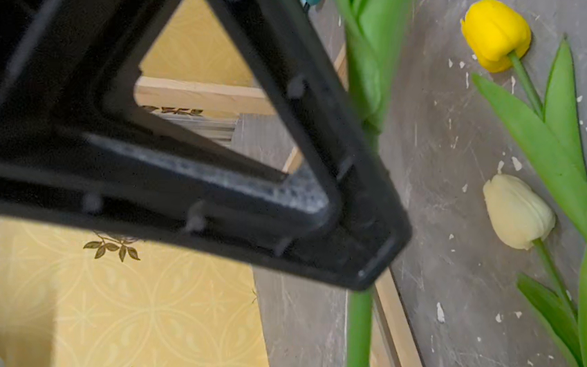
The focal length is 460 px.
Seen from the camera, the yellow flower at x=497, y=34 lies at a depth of 27 cm.
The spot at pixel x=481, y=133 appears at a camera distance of 31 cm.
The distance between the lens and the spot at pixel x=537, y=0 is 27 cm.
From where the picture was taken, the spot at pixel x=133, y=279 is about 76 cm away.
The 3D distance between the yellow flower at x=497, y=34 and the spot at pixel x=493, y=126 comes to 6 cm.
